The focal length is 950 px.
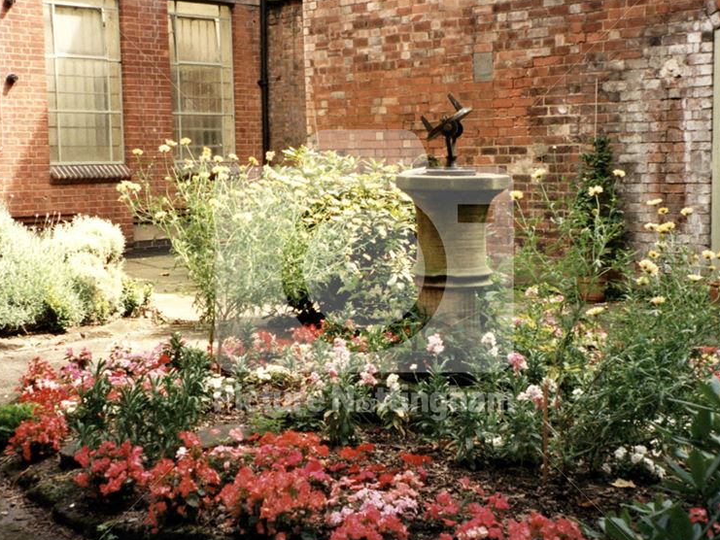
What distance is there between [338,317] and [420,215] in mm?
1290

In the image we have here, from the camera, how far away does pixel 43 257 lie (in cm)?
875

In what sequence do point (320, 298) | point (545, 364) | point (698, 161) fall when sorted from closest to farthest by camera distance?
1. point (545, 364)
2. point (320, 298)
3. point (698, 161)

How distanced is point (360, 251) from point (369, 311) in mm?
759

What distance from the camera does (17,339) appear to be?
314 inches

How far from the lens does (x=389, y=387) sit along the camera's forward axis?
16.2ft

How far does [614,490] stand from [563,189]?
6.29 meters

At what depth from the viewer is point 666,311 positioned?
13.8 feet

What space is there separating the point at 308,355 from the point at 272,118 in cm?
1032

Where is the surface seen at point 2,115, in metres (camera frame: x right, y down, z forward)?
(-4.67, -2.02, 12.50)

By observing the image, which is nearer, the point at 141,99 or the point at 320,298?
the point at 320,298

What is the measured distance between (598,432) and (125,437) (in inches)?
85.6

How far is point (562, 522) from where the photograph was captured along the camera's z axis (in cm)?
335

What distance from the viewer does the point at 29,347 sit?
25.6 ft

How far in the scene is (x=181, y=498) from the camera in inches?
155

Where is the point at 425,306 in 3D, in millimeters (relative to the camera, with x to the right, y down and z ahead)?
(402, 225, 5899)

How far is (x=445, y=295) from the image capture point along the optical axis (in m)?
5.79

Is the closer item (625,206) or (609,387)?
(609,387)

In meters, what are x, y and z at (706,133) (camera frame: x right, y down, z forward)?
(3.25, -1.28, 8.93)

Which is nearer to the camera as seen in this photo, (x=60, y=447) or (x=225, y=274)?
(x=60, y=447)

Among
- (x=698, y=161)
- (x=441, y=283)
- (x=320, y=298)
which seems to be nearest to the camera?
(x=441, y=283)

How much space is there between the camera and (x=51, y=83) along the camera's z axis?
43.3 feet

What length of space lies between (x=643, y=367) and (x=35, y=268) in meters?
6.12
